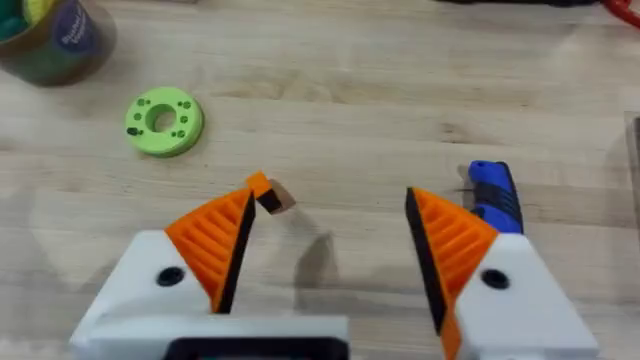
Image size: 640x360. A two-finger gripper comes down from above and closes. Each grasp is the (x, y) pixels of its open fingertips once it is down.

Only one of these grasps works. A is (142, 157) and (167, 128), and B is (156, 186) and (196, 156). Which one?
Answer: A

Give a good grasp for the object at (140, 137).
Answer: [[176, 161], [195, 95]]

